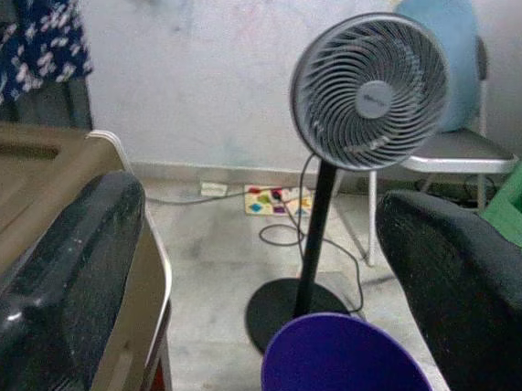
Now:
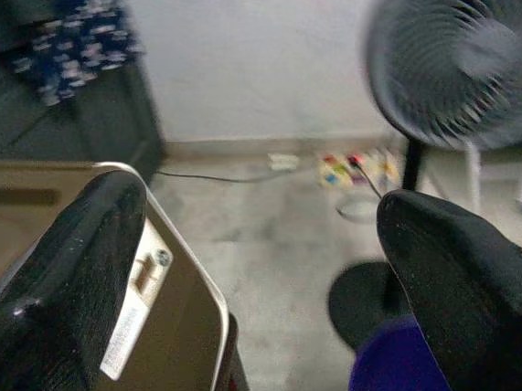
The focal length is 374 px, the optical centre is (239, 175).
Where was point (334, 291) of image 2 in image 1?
[251, 305]
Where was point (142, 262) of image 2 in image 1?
hidden
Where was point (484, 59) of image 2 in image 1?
[376, 106]
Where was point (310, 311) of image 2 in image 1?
[229, 322]
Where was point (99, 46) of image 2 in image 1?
[50, 55]
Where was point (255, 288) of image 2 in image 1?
[178, 301]
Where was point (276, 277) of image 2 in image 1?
[199, 291]
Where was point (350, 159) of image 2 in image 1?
[272, 191]
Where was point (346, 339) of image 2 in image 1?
[259, 347]
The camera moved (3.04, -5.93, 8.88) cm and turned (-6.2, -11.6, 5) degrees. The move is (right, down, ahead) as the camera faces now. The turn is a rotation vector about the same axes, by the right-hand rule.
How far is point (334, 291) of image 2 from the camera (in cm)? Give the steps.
Match in image 1: (251, 305)
Lens distortion: small
With the camera's turn undone = (251, 305) rotated by (6.2, 11.6, -5) degrees = (336, 259)
Parallax in y = 259 − 291 = -32 px
Pixels from centre = 259 − 175 = 84 px
Depth = (focal length × move down − pixels from centre × move ahead) / parallax = (374 × (-5.93) − 84 × 8.88) / (-32) = (-2217.82 − 745.92) / (-32) = -2963.74 / (-32) = 92.6 cm
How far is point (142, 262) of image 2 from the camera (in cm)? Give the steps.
Match in image 1: hidden, so can't triangulate
Depth ≈ 27.0 cm
